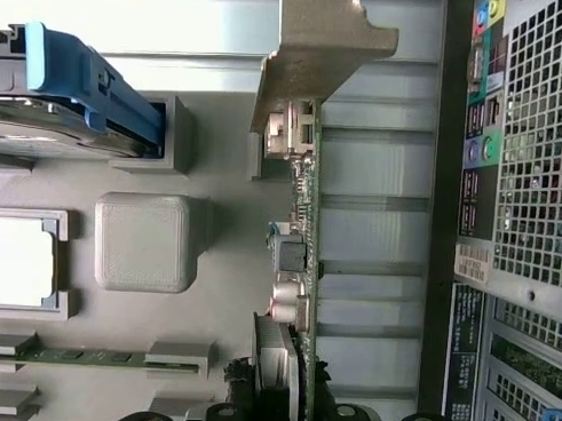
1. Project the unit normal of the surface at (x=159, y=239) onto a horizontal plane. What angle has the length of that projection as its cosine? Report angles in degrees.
90
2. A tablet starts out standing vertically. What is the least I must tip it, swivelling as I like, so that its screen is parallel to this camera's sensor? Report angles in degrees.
88
